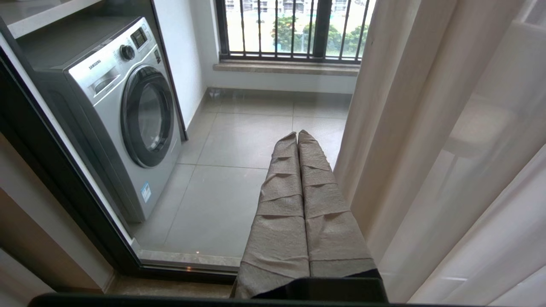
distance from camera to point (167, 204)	1.41 m
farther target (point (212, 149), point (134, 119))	point (212, 149)
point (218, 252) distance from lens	1.24 m
